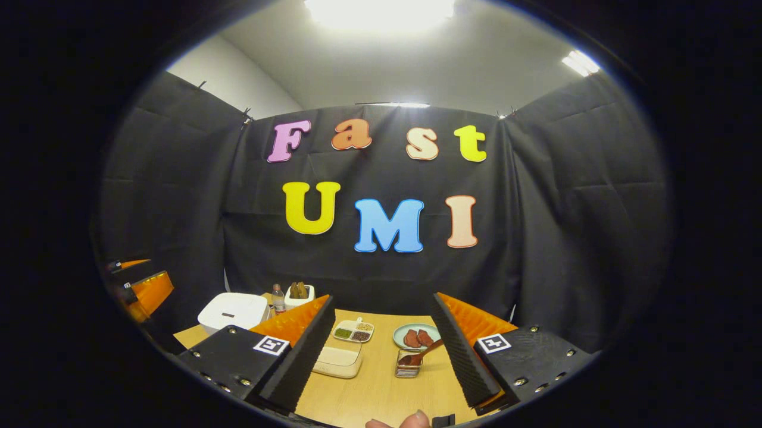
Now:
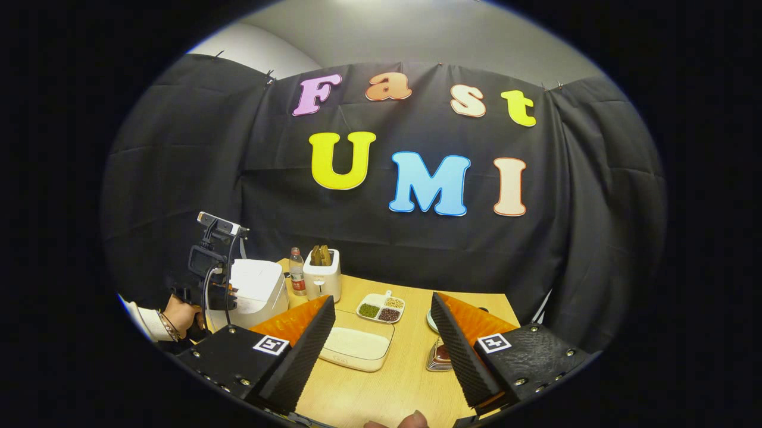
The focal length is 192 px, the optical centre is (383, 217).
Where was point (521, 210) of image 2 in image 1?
[473, 241]
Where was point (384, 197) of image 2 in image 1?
[350, 240]
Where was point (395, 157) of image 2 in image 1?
[358, 204]
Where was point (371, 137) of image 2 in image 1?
[337, 186]
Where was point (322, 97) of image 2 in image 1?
[294, 145]
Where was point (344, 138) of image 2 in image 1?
[313, 187]
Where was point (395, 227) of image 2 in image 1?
[361, 265]
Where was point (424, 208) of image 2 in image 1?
[385, 248]
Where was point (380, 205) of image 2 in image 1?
[347, 246]
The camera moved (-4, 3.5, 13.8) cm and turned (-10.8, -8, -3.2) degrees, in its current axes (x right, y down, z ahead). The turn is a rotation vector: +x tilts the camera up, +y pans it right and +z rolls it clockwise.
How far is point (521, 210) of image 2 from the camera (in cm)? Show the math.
Same point in image 1: (473, 241)
Lens distortion: too large to triangulate
Estimated depth ≈ 70.2 cm
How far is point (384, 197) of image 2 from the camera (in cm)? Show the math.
Same point in image 1: (350, 240)
Lens distortion: small
Corrected for the turn = (350, 240) rotated by (10.8, 8, 3.2) degrees = (377, 202)
Shift in x = 377 − 384 = -7 px, too small to triangulate
Estimated depth ≈ 81.9 cm
